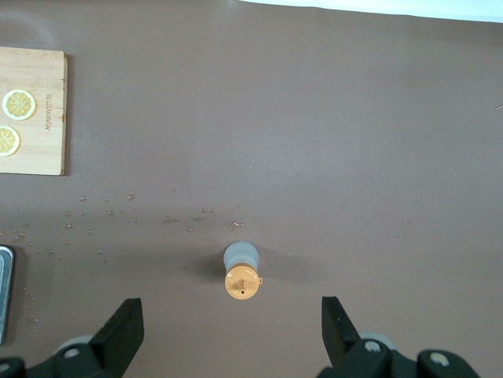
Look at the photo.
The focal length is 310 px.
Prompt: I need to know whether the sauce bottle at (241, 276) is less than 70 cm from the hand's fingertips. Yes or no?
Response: Yes

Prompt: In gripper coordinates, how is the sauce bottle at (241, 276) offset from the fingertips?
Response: 0.4 cm left, 10.6 cm down, 29.3 cm forward

